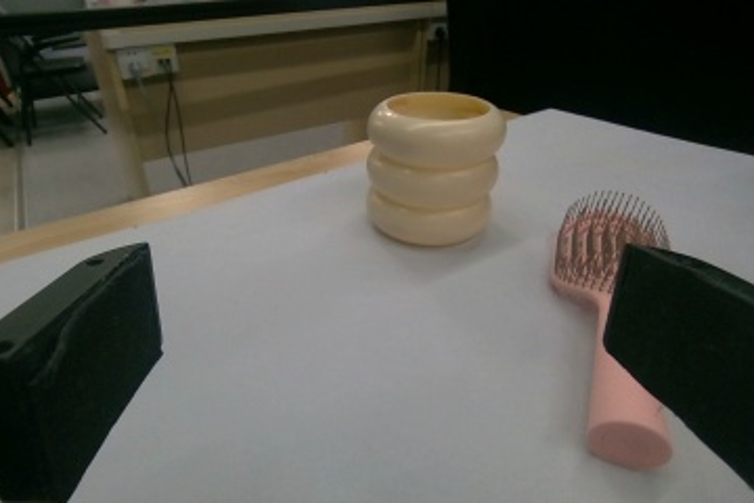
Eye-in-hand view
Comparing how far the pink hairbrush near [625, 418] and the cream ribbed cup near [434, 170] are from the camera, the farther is the cream ribbed cup.
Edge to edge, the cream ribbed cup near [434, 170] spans 0.097 m.
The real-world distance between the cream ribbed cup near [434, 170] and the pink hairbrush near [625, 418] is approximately 0.193 m.
